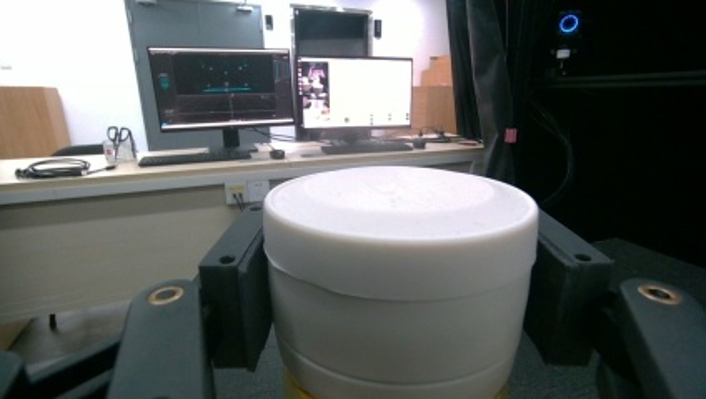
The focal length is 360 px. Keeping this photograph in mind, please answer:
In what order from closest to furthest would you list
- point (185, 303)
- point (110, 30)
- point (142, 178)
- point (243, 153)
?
point (185, 303)
point (142, 178)
point (243, 153)
point (110, 30)

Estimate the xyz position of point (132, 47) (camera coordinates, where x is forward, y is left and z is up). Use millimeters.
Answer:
(2933, 1796, 1252)

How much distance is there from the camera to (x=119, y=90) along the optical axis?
9.889ft

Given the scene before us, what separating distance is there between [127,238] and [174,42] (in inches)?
92.15

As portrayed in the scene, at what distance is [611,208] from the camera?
4.265 ft

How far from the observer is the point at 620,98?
3.953 ft

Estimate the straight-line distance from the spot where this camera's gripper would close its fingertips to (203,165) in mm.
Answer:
1410

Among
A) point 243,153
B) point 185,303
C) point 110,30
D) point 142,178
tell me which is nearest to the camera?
point 185,303

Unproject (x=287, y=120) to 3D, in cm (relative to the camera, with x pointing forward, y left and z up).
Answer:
(176.1, 31.7, 38.9)

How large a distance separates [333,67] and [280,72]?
0.826 feet

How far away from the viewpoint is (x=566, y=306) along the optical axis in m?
0.071

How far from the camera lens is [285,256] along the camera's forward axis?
0.066 meters

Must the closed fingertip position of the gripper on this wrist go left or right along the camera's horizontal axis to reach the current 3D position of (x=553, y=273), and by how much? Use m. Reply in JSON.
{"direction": "right", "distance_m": 0.031}

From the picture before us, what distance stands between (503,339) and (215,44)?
353.9cm

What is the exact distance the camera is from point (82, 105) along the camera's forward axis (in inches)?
116.69

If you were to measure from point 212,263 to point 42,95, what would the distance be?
3.679 metres

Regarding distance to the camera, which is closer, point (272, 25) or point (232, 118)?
point (232, 118)

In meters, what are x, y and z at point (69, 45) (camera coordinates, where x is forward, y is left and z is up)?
(2.841, 2.239, 1.226)

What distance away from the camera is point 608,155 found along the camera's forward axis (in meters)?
1.281

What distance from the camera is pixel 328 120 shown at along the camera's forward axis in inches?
69.99

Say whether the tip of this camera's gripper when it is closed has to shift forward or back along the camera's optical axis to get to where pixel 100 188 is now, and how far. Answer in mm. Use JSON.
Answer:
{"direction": "forward", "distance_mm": 1097}

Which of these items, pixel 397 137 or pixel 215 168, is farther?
pixel 397 137

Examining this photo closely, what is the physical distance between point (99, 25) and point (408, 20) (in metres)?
2.683

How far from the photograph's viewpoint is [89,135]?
3.023m

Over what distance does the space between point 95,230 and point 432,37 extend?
340.7cm

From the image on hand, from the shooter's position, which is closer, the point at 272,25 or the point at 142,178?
the point at 142,178

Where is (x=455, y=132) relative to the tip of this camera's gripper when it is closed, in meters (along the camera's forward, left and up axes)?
(2.136, -0.628, 0.432)
